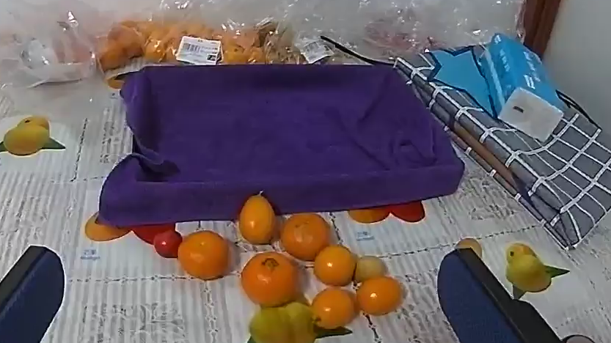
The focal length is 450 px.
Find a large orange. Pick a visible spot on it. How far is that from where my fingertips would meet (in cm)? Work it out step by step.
Where the fingertips would meet: pixel (251, 240), depth ≈ 13.1 cm
Large orange: pixel (268, 273), depth ≈ 32.1 cm
Ahead = object depth - fingertip depth = 32.1 - 13.1 = 19.0 cm
Right of the fingertips ≈ 1.3 cm
Down from the fingertips ≈ 7.7 cm
Total distance = √(ahead² + right² + down²) = √(19.0² + 1.3² + 7.7²) = 20.5 cm
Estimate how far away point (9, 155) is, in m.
0.445
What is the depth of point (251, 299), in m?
0.325
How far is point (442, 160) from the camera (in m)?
0.457
